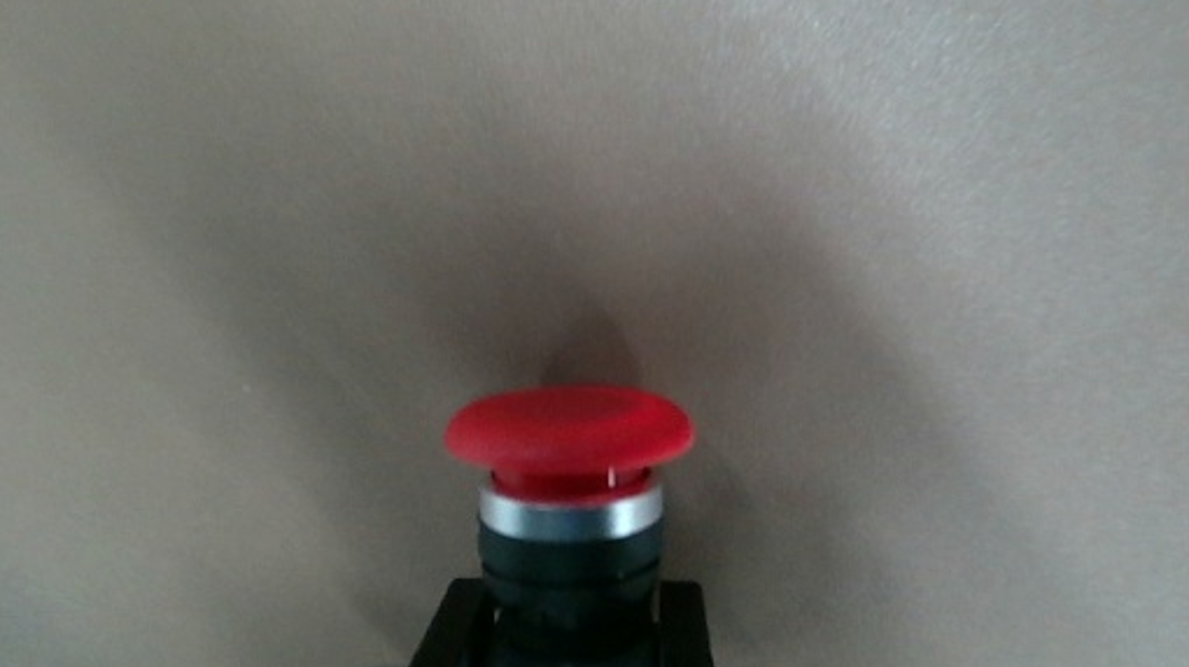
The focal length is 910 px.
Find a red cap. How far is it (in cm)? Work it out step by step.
Position in the image: (553, 441)
Edges: (446, 443), (691, 443)
Size in pixels = 691 - 446 = 245 px
Actual size ≈ 3.8 cm
Distance from the camera = focal length * actual size / size in pixels = 910 * 3.8 / 245 = 14.1 cm
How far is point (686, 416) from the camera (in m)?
0.157
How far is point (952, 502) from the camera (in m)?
0.157
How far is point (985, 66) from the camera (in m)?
0.143
